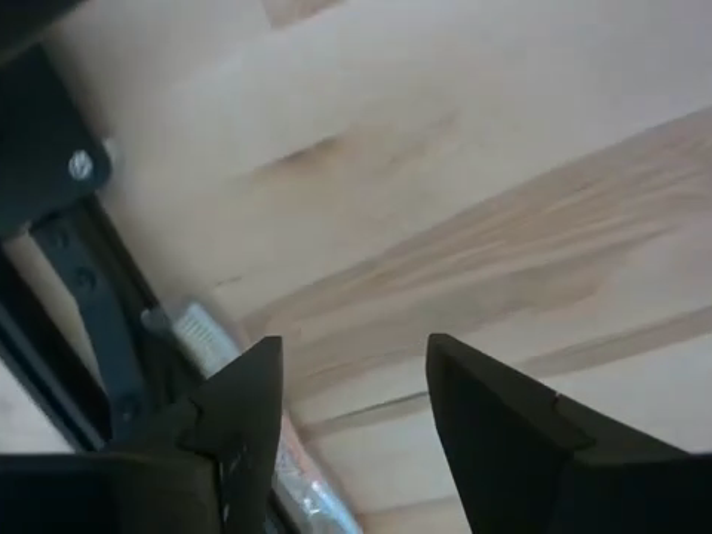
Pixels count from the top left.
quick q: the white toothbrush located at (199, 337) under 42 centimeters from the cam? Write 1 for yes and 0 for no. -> 1
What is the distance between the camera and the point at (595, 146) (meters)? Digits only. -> 0.202
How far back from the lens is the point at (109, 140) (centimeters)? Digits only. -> 18.9
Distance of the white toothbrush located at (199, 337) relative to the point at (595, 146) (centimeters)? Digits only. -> 18.8
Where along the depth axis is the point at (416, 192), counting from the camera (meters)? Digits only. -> 0.206
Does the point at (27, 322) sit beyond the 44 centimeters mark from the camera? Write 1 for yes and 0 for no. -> 0
